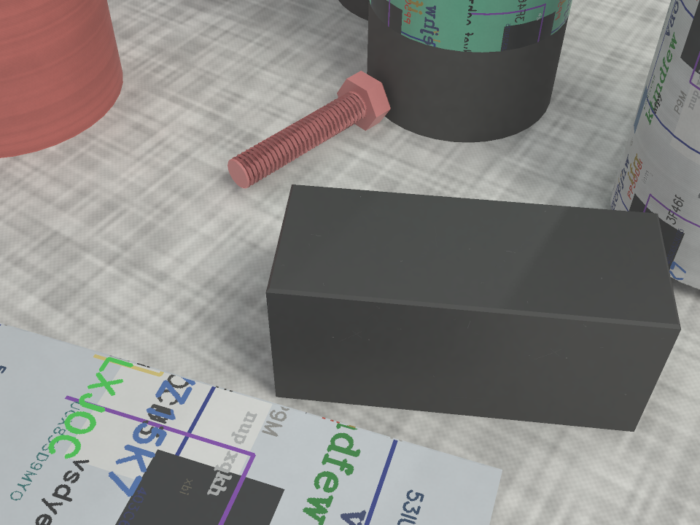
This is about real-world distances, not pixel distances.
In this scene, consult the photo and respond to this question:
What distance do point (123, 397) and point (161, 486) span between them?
2.7 centimetres

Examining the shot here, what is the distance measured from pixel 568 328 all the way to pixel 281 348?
0.074 metres

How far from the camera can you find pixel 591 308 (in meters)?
0.208

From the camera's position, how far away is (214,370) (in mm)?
252

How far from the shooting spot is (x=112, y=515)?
0.599 ft

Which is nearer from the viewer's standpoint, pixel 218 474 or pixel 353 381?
pixel 218 474

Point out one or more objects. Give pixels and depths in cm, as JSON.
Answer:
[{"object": "box", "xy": [470, 306], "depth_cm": 20.8}]

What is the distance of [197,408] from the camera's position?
0.201 metres

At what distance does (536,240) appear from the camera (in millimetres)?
224

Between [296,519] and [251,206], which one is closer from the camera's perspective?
[296,519]

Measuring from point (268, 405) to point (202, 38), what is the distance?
0.223 m

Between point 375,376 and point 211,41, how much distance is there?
0.203 m

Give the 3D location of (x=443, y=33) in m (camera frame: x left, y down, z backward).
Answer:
(-0.032, -0.079, -0.295)

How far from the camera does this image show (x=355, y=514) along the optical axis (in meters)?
0.183

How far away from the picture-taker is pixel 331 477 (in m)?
0.189

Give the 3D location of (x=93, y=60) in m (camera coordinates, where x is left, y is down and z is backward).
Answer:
(0.096, -0.076, -0.320)

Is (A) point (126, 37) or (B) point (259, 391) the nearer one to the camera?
(B) point (259, 391)

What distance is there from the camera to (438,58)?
0.992ft
